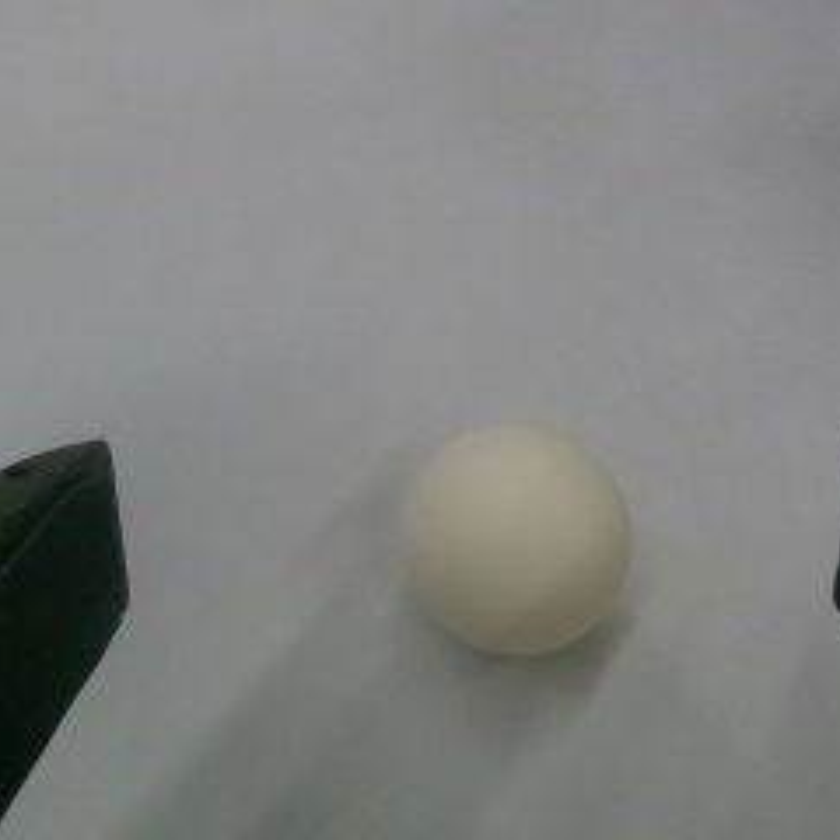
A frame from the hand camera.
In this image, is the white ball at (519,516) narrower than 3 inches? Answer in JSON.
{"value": true}
